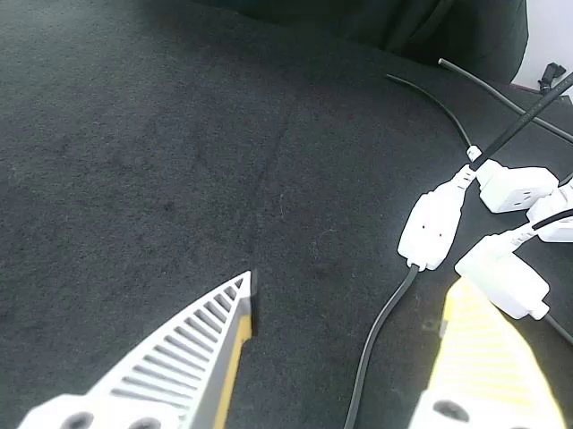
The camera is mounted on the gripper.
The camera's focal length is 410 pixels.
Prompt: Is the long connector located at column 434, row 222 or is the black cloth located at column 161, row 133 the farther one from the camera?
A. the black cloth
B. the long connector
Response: A

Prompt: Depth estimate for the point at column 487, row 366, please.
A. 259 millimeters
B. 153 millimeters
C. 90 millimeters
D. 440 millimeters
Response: C

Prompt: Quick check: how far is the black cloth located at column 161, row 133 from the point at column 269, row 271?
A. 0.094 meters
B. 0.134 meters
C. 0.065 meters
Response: B

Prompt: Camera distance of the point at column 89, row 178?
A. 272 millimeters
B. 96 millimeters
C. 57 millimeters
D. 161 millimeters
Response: A

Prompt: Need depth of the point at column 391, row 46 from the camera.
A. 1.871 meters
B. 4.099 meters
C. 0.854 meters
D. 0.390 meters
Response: D

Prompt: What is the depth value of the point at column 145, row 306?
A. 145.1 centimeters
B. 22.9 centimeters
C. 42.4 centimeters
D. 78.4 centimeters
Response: B

